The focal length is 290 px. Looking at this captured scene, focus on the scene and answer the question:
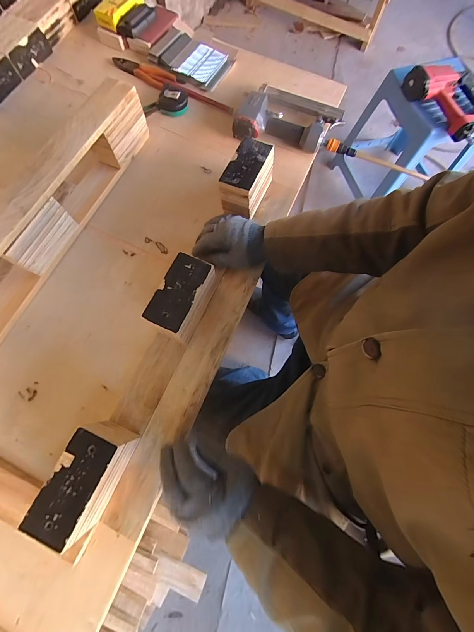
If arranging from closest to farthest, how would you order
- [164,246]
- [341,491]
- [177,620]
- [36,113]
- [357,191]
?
[341,491] → [164,246] → [36,113] → [177,620] → [357,191]

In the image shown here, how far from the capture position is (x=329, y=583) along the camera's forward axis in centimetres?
32.8

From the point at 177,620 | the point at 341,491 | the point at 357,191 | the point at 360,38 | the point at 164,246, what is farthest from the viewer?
the point at 360,38

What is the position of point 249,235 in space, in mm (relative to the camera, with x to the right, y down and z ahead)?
(22, -139, 481)

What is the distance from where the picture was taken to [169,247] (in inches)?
22.25

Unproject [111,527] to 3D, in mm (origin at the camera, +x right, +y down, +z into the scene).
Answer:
(-174, 289, 437)

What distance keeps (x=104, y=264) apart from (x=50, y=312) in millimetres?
124

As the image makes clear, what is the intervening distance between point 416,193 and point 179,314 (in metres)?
0.36

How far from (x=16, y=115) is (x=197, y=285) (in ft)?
2.06

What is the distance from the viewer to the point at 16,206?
44.6 centimetres

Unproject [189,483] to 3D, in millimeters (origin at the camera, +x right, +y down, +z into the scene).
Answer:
(-55, 190, 356)

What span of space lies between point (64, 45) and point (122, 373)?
0.82 meters

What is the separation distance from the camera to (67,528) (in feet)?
1.16

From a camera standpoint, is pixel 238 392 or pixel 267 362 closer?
pixel 238 392

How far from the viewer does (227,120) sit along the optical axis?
63.7 cm

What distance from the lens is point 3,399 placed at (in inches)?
19.17

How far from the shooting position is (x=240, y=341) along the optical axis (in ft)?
3.63

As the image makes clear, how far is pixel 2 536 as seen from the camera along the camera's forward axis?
444 mm

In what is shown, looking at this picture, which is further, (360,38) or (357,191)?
(360,38)

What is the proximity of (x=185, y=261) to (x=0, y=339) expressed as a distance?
1.134 feet

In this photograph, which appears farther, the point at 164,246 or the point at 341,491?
the point at 164,246

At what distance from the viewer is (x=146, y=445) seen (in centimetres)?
45.6

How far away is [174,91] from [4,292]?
55.0 cm
